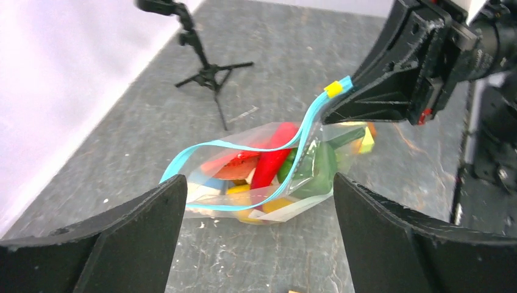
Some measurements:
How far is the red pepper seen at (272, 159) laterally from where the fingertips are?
right: 12 mm

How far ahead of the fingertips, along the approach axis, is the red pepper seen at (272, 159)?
~79 mm

